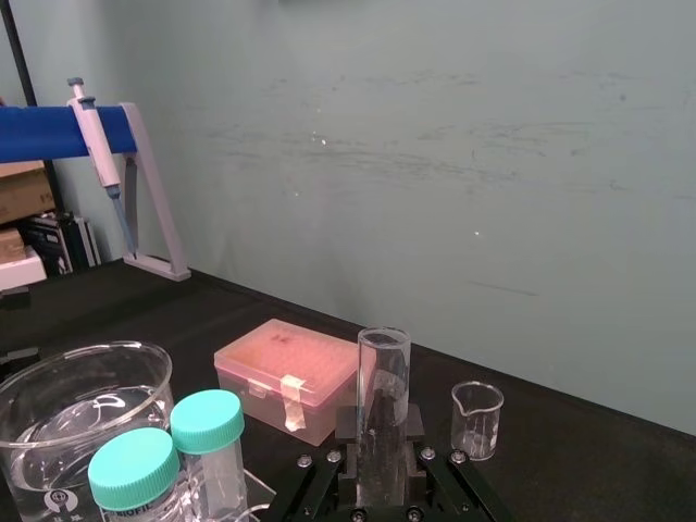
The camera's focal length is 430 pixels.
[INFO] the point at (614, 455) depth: 33.7 cm
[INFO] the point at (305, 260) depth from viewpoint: 98.6 cm
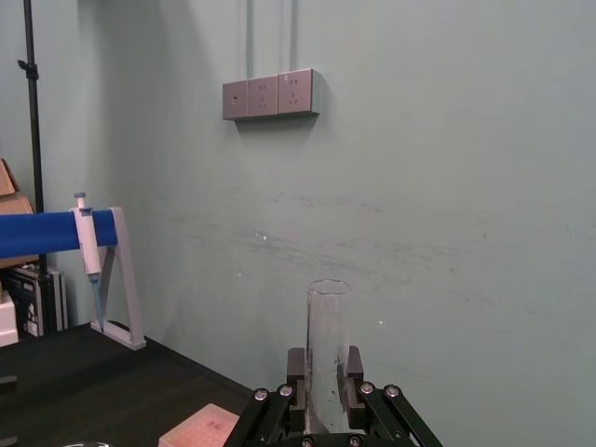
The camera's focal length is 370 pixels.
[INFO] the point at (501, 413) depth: 65.0 cm
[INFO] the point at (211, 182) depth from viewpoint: 101.8 cm
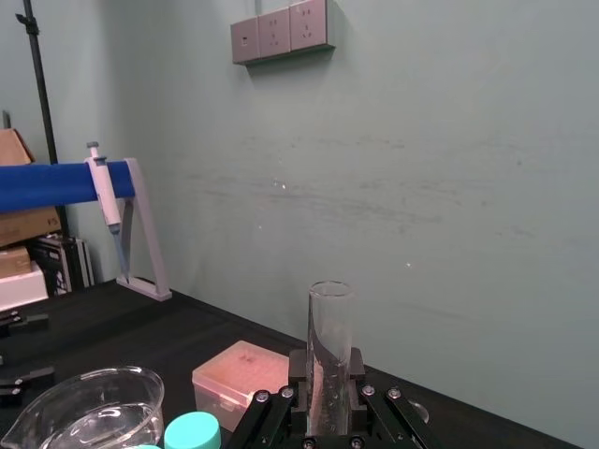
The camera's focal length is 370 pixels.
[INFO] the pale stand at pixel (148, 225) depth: 71.6 cm
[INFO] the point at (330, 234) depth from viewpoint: 84.9 cm
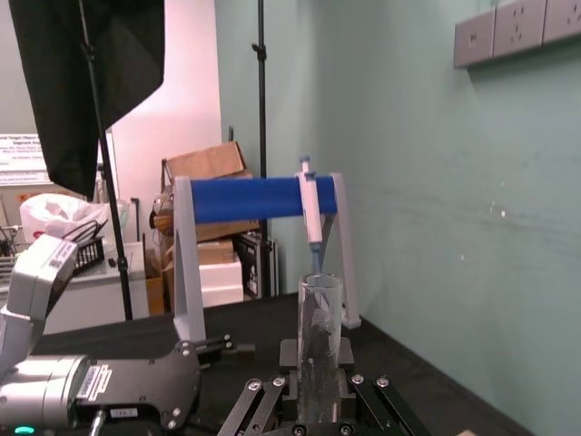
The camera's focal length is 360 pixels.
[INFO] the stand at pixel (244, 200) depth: 57.3 cm
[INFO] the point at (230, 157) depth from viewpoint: 178.3 cm
